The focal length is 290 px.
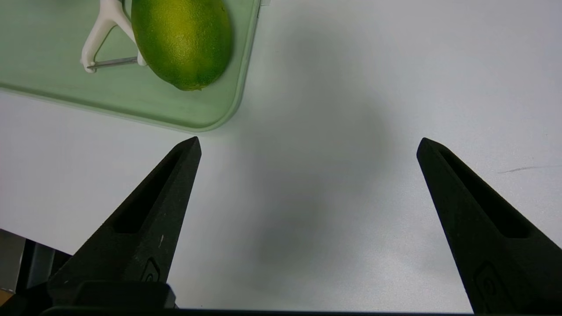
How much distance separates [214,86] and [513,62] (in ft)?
0.703

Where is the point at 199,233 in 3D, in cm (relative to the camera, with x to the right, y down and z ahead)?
(-7.1, 6.2, 24.1)

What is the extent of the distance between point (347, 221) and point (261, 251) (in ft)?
0.238

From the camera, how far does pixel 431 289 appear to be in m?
0.198

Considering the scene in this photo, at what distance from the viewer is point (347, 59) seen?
0.211m

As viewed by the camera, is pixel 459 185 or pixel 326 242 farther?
pixel 326 242

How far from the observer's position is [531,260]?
0.208 ft

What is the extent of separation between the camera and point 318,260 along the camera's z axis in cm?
21.7

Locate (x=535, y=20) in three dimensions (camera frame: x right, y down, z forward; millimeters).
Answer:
(164, -90, 183)

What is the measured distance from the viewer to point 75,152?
0.272m

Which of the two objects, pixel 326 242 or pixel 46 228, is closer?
pixel 326 242

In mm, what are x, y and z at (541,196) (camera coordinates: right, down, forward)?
(167, 24, 182)

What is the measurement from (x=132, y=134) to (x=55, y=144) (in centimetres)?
9.2

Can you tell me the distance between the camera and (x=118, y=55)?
0.257 metres

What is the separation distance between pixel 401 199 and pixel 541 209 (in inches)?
3.34

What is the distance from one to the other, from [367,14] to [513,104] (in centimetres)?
11.6

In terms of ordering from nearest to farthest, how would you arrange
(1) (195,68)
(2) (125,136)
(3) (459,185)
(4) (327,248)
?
(3) (459,185)
(1) (195,68)
(4) (327,248)
(2) (125,136)

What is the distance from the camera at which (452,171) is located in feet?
0.299

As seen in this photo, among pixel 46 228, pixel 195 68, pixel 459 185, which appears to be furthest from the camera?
pixel 46 228

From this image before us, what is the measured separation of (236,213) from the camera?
9.15 inches

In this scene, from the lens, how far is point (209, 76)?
19.9cm

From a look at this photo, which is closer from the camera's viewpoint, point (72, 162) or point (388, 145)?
point (388, 145)

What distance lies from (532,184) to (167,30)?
0.832 ft
